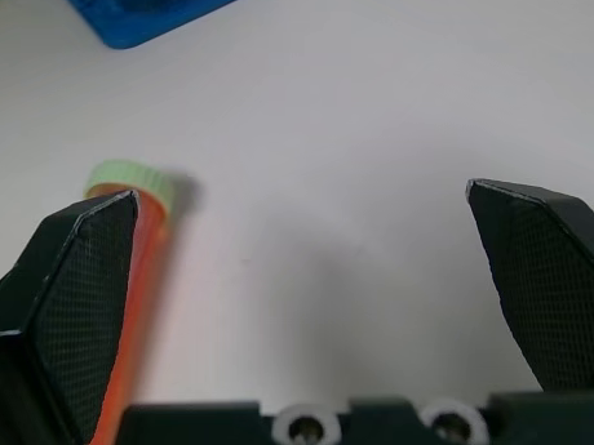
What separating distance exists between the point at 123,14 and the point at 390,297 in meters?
0.227

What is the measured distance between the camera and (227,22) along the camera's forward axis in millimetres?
288

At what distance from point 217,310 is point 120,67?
0.527 ft

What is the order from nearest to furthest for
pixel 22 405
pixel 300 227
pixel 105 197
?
pixel 22 405 < pixel 105 197 < pixel 300 227

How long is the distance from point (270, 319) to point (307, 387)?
2.7 cm

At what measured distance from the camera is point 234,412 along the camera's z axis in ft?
0.176

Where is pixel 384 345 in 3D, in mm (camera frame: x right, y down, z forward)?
(28, 40, 170)

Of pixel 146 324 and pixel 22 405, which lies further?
pixel 146 324

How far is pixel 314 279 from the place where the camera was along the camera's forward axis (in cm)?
18.7

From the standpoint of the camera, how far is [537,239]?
8.1cm

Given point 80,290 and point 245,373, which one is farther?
point 245,373

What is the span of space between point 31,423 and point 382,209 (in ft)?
0.515

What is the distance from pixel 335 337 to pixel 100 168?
0.360 ft

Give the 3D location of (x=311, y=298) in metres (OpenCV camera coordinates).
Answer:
(0.005, 0.027, 0.182)

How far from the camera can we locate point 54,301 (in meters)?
0.064

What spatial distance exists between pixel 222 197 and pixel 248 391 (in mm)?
80

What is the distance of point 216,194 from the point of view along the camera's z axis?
0.212m

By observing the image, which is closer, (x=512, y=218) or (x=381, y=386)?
(x=512, y=218)

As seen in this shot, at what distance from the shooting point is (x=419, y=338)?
0.170 m

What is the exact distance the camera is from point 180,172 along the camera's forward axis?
220mm

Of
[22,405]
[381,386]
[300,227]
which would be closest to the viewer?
[22,405]

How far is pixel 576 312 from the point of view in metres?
0.072

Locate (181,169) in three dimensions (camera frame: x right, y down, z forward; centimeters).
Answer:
(-5.1, -2.3, 22.1)
